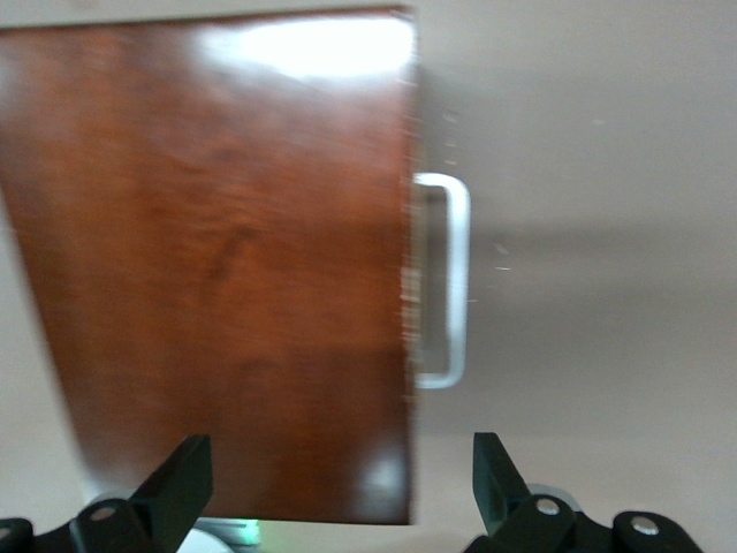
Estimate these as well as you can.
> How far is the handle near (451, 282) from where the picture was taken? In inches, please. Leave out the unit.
19.1
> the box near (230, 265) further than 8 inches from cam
Yep
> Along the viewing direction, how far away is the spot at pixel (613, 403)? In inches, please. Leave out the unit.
20.2
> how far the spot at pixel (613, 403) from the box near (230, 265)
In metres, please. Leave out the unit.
0.463
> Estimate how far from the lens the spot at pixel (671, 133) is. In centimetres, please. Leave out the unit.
41.6
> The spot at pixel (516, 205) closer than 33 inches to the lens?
Yep
